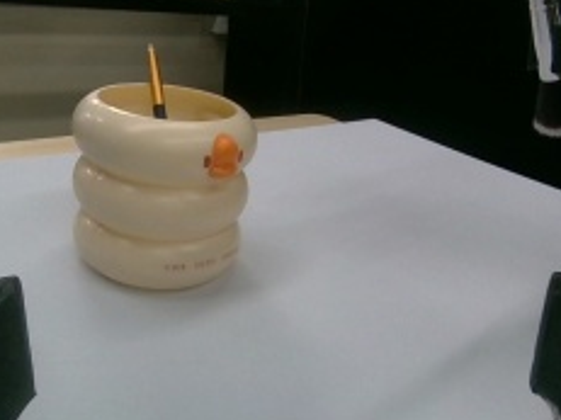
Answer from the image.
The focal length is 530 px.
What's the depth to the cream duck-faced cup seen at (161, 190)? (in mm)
Approximately 273 millimeters.
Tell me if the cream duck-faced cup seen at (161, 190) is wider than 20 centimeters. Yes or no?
no
